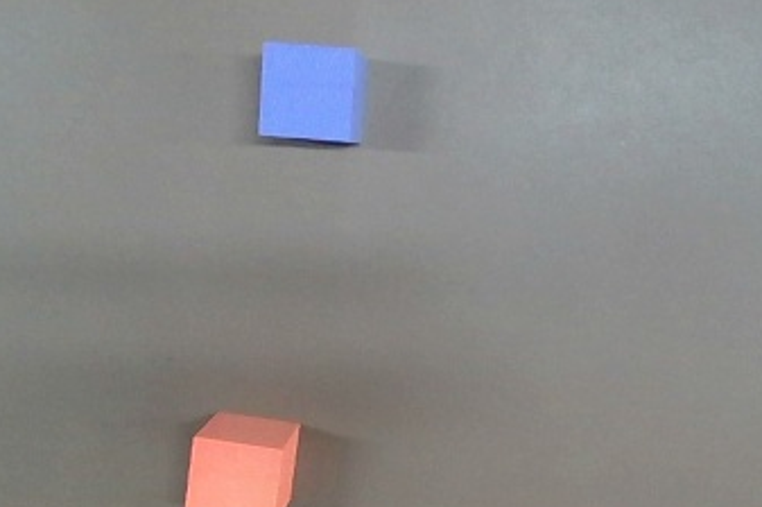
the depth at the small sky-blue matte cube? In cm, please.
Roughly 56.1 cm
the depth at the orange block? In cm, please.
Roughly 59.2 cm
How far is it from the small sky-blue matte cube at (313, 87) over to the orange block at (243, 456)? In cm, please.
Roughly 25.1 cm
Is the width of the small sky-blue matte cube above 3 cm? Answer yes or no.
Yes
